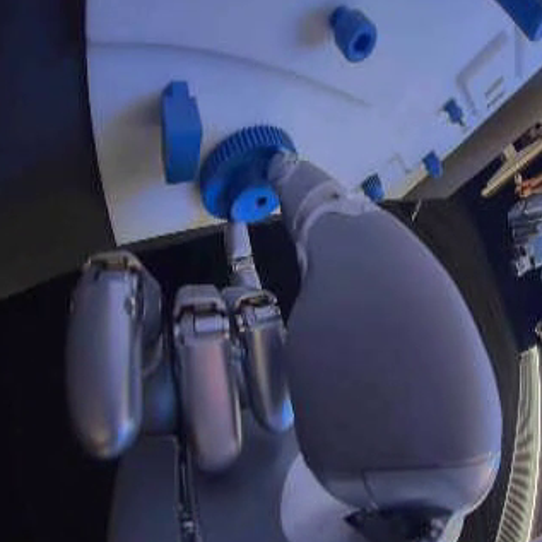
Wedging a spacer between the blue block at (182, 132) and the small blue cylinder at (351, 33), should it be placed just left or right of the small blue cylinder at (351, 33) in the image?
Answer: Left
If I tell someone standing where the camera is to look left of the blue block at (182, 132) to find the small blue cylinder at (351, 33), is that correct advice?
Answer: No
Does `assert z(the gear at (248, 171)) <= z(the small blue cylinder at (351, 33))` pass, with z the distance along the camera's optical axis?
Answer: No
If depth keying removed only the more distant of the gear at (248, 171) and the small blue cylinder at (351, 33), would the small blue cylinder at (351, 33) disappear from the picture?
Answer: No
